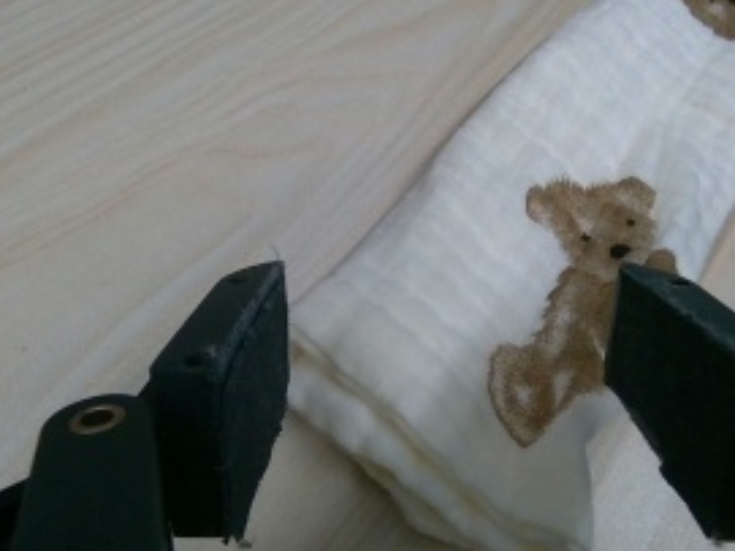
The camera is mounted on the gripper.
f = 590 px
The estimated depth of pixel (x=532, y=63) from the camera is 7.1 in.
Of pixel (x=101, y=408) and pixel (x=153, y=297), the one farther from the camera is pixel (x=153, y=297).
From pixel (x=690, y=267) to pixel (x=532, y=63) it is 3.1 in.
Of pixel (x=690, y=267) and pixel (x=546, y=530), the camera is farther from pixel (x=690, y=267).
